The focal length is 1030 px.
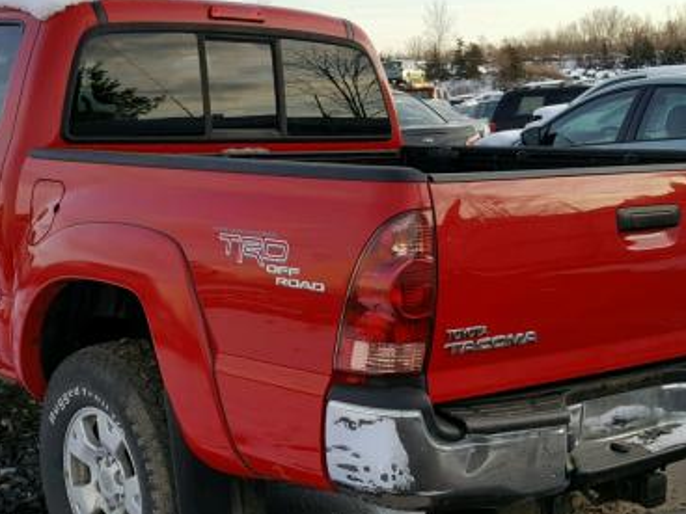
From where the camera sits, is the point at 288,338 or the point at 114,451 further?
the point at 114,451

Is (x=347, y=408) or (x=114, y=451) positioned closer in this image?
(x=347, y=408)

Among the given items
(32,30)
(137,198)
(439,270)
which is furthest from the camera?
(32,30)

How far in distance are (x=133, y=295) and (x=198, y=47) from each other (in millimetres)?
1223

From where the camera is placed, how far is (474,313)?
99.9 inches

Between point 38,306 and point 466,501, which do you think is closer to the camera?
point 466,501

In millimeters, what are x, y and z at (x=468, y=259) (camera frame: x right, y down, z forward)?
(300, 7, 2499)

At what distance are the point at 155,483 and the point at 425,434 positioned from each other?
3.16 feet

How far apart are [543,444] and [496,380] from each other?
0.19 m

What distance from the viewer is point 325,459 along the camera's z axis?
2.52m

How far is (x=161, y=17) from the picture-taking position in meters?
3.87

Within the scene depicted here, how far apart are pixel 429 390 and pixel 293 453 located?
0.39 m

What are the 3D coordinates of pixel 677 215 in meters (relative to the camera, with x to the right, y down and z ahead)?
(0.93, -0.12, 2.97)

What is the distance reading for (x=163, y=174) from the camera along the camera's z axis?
9.47 feet

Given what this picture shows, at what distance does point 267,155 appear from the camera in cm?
418

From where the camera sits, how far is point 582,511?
13.4 ft

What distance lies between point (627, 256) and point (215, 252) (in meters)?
1.11

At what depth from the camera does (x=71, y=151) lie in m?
3.30

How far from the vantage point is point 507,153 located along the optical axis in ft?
14.6

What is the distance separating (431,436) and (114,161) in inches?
51.2

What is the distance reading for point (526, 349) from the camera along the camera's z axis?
2.69 meters

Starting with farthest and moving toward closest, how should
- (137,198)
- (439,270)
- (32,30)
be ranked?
(32,30) > (137,198) > (439,270)

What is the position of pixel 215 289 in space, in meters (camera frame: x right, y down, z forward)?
(-0.34, 0.09, 2.71)
